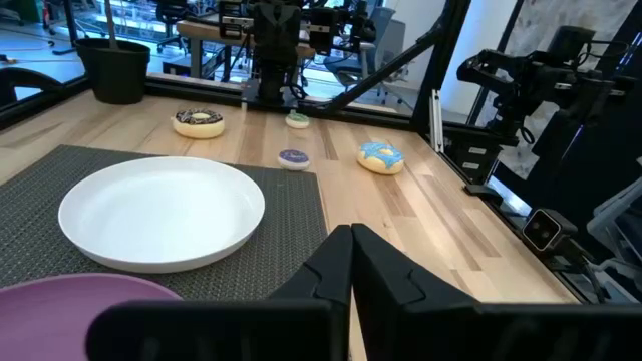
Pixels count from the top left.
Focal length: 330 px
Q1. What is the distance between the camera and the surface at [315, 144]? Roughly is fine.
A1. 62 centimetres

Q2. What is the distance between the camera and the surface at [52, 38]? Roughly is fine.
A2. 323 centimetres

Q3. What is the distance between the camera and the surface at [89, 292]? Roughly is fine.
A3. 24 centimetres

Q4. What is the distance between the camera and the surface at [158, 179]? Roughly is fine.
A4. 40 centimetres

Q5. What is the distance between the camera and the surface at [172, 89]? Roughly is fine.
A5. 69 centimetres

